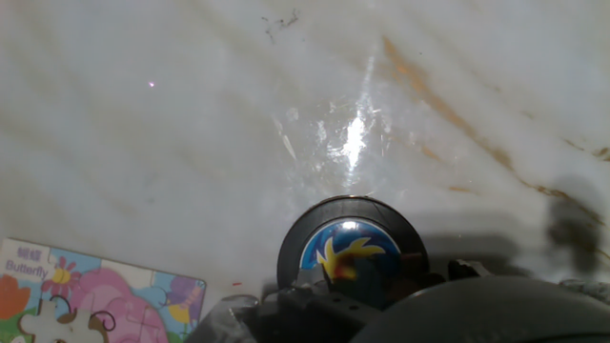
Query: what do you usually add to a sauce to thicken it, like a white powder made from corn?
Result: cornstarch
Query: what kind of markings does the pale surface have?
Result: brownish marble-like veins
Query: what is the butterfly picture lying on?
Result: it's lying on the shiny marble-look surface.
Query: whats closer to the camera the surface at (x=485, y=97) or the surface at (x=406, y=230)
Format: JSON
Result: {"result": "surface at (x=406, y=230)"}
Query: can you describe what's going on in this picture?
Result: a camera looks down at a shiny, pale marble-look surface with a bright light reflecting off it. a round black object with a colorful blue, yellow and red center sits near the bottom, partly hidden by dark gripper parts. in the lower left corner there's a colorful children's butterfly puzzle or card.
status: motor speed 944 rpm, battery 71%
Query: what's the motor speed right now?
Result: the motor speed is 944 rpm.
